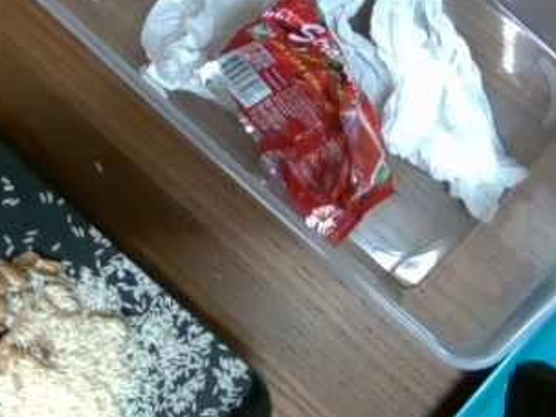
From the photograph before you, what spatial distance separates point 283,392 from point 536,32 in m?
0.252

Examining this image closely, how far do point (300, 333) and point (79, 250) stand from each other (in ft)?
0.450

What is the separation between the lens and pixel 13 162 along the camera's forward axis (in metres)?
0.338

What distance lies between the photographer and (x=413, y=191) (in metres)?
0.350

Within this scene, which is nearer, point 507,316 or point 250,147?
point 507,316

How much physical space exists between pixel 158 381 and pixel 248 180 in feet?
0.511

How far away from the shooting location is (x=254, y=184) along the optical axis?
25.7cm

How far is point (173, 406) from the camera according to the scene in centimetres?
35.1

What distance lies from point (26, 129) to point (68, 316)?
0.113 metres

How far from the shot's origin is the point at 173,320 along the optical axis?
1.140ft

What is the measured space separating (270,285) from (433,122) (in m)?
0.129

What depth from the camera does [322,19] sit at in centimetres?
28.2

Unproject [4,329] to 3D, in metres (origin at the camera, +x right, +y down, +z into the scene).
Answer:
(-0.160, 0.071, 0.339)

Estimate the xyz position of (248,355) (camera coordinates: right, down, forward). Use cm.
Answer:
(-1.8, 8.5, 35.5)

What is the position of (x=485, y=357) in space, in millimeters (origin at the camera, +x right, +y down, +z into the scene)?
(84, 60, 256)

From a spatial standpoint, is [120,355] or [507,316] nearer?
[507,316]

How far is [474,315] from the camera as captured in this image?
358 millimetres

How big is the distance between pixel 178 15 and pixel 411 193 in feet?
0.544

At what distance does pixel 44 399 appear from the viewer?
0.337m

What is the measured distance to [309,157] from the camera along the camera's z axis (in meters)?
0.328
